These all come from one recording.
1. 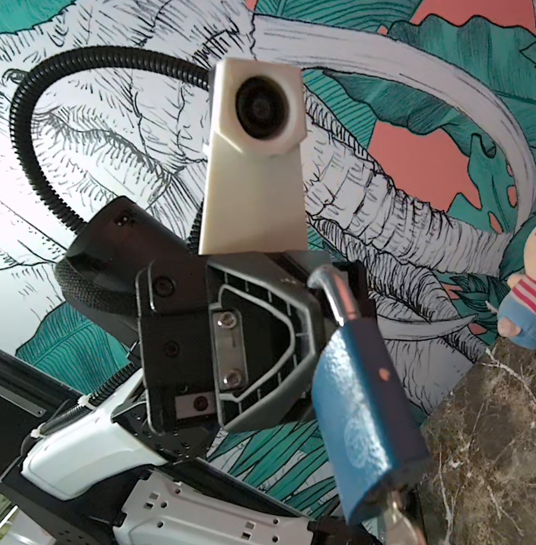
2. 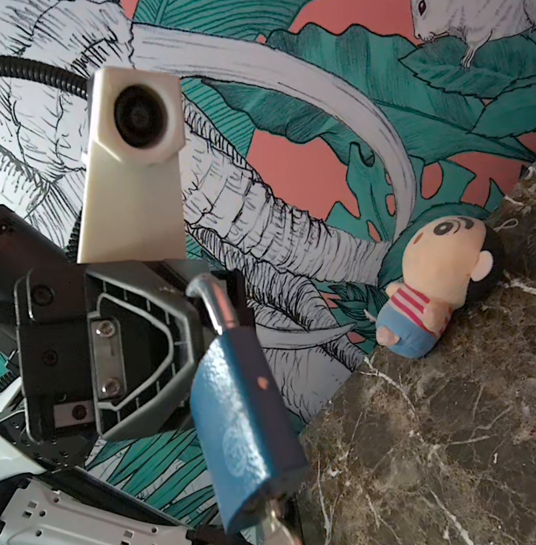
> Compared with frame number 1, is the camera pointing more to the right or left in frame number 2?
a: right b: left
a
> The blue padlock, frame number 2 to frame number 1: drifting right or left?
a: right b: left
a
